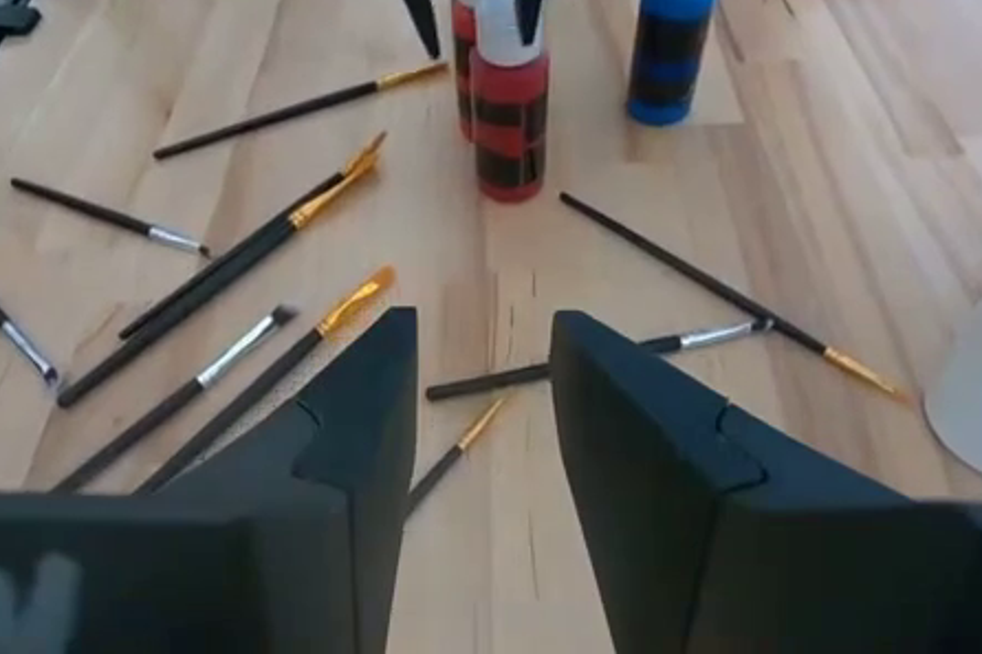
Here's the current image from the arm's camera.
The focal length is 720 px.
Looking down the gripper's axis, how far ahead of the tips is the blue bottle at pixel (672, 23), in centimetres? The gripper's remaining advance to be level with the blue bottle at pixel (672, 23) is 24.9 cm.
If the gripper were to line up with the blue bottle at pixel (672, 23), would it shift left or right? With the gripper as reference, the blue bottle at pixel (672, 23) sits to the right.
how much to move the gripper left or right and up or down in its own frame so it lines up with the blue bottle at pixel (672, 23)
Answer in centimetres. The sideways and vertical offset from the gripper's axis to the blue bottle at pixel (672, 23) is 10.1 cm right and 4.3 cm up.
